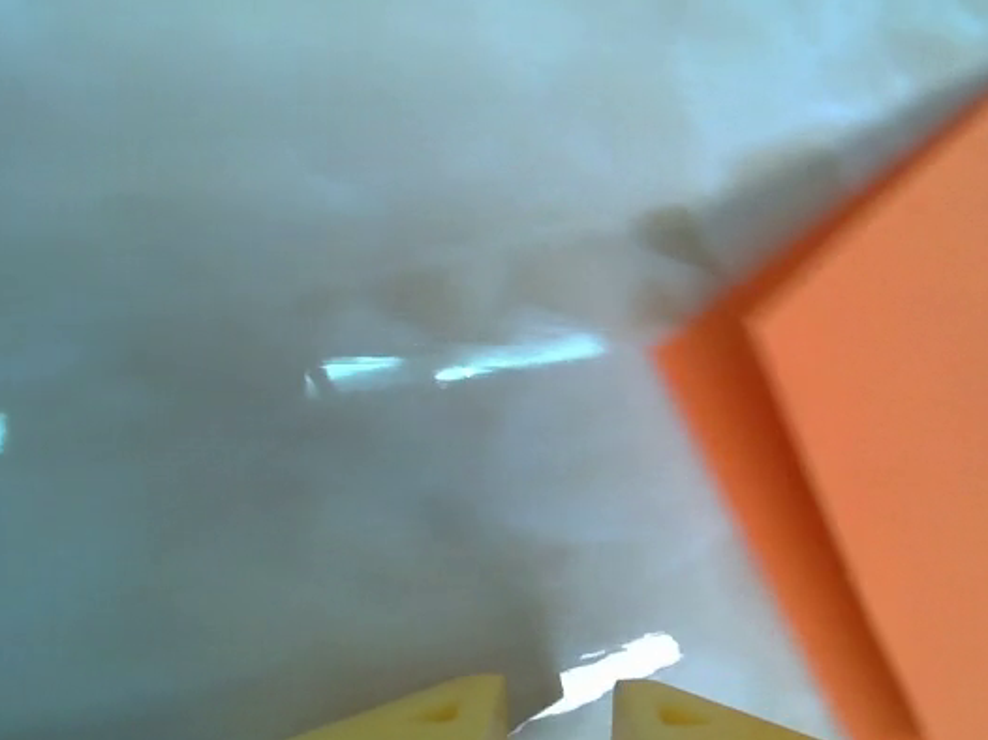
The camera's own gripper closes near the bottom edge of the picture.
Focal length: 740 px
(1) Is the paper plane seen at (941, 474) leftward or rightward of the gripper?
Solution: Right
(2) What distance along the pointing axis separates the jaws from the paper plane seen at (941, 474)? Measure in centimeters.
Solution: Around 5 centimeters
